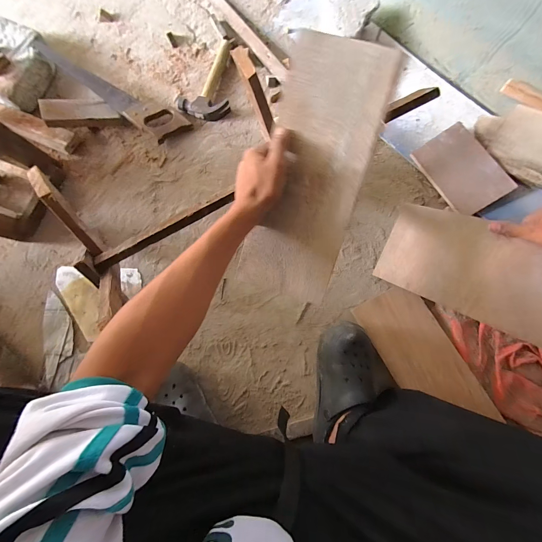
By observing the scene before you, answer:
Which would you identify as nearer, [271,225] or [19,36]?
[271,225]

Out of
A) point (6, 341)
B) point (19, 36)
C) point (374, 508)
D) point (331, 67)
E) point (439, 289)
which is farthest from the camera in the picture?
point (19, 36)

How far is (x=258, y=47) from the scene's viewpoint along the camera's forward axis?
0.70 metres

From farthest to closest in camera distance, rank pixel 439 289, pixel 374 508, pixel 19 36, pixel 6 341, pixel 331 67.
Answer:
pixel 19 36, pixel 6 341, pixel 439 289, pixel 331 67, pixel 374 508

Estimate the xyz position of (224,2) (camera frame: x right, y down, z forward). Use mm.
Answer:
(-127, -740, 736)

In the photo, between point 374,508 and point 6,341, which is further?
point 6,341

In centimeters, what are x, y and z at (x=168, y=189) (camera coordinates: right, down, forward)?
(-26.1, -20.7, 68.1)

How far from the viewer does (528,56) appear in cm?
59.5

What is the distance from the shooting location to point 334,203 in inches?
15.21

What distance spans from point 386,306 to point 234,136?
22.15 inches

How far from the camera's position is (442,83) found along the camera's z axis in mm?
685

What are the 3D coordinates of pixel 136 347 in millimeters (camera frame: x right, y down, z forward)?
(-124, 70, 247)

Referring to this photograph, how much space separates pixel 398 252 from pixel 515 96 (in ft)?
1.49

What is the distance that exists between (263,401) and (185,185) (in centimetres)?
55.9

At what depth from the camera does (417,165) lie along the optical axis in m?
0.66

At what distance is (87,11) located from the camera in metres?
0.77

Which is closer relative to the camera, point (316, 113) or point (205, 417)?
point (316, 113)

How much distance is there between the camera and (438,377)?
22.56 inches

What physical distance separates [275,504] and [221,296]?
0.41m

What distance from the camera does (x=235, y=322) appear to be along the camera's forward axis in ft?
2.04

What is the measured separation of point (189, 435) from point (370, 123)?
0.46 m

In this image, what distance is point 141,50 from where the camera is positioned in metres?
0.74

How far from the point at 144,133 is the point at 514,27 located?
0.88 metres
